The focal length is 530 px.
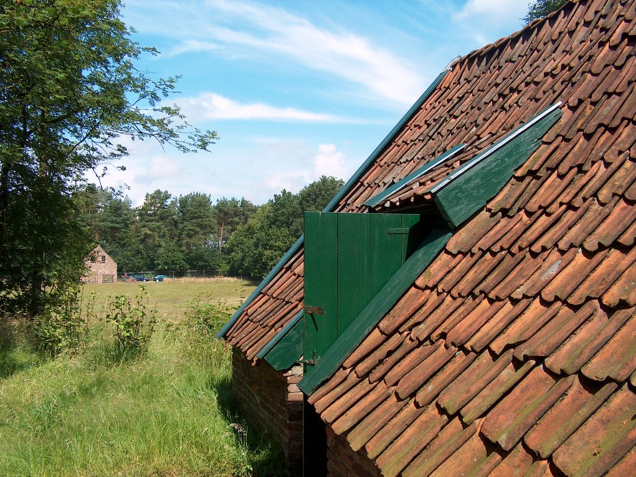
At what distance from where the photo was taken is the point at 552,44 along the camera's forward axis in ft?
16.0

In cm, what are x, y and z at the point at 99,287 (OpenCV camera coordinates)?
(-2045, 458, 4986)

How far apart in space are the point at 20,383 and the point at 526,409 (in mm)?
9816

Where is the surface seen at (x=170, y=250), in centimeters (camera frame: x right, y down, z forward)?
(-2128, 167, 7714)

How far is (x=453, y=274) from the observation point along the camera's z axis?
3339 millimetres

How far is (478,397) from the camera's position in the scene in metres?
2.35

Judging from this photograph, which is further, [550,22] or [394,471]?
[550,22]

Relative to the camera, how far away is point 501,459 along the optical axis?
203 cm

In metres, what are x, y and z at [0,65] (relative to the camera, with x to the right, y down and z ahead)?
(-5.32, -2.90, 8.94)

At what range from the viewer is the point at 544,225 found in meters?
3.00

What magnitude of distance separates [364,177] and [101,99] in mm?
6431

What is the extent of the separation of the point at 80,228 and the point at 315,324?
36.6ft

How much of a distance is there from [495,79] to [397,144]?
1420 mm

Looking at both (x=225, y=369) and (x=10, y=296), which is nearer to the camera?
(x=225, y=369)

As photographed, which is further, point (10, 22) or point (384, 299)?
point (10, 22)

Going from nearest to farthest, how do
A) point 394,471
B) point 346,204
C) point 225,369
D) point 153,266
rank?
1. point 394,471
2. point 346,204
3. point 225,369
4. point 153,266

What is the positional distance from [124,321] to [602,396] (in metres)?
10.0

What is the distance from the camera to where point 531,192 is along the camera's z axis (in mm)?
3357

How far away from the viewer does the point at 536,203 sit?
3206mm

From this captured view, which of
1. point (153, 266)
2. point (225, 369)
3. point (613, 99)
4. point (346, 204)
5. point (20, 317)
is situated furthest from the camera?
point (153, 266)

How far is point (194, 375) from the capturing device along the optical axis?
9.31m

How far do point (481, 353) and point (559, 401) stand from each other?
605mm

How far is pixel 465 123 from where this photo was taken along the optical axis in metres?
5.21
